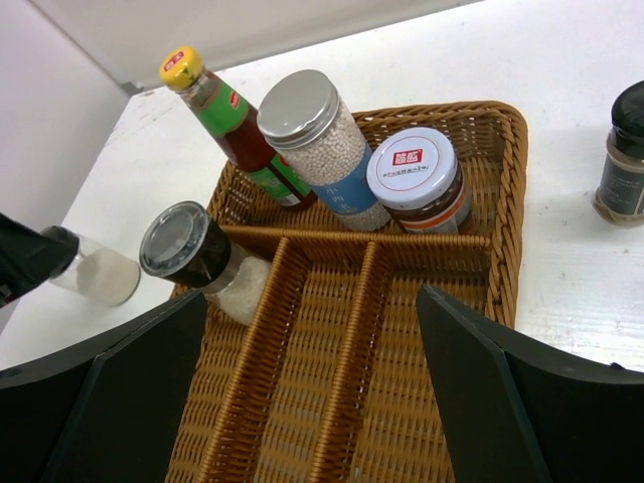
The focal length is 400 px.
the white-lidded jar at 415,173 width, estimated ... 6 cm
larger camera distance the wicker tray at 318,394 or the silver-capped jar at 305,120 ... the wicker tray
